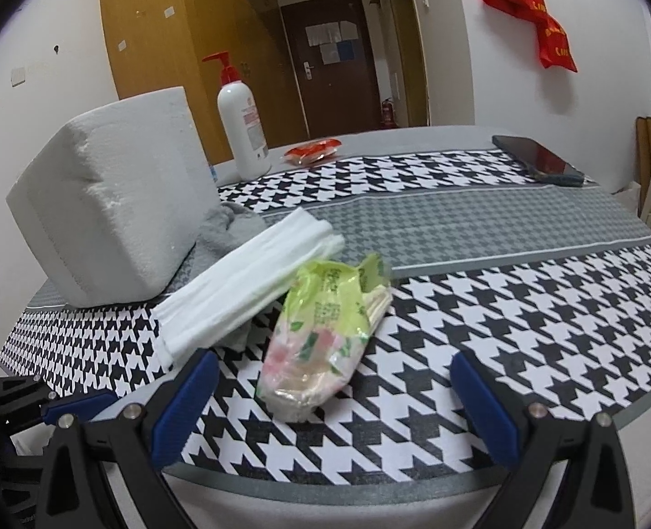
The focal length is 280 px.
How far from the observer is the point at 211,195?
0.958 ft

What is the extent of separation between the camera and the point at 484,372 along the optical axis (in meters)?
0.083

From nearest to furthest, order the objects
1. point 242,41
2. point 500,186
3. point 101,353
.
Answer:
point 101,353 → point 500,186 → point 242,41

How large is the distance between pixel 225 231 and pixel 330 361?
165 millimetres

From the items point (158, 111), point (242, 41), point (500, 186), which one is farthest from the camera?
point (242, 41)

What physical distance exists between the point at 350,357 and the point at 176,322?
0.096m

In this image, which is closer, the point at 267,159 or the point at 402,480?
the point at 402,480

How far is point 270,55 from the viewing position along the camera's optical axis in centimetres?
208.4

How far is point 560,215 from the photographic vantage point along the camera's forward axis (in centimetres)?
17.8

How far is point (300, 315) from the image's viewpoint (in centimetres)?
11.3

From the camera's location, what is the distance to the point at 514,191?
22.0 cm

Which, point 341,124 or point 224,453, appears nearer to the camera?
point 224,453

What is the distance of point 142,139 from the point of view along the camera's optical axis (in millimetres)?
175

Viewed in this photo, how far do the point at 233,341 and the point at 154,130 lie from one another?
198 millimetres

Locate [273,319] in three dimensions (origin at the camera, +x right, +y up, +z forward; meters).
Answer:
(-0.031, -0.032, 0.159)

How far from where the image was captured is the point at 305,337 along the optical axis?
10.5cm

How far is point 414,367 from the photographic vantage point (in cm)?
11.7

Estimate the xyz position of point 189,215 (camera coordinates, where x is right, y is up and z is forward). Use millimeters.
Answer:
(-132, 48, 246)

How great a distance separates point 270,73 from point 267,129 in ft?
2.256

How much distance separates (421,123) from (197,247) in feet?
8.912

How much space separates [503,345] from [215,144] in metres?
1.512

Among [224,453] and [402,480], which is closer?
[402,480]

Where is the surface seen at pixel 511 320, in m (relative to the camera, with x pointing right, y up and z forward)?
(0.098, -0.029, 0.121)
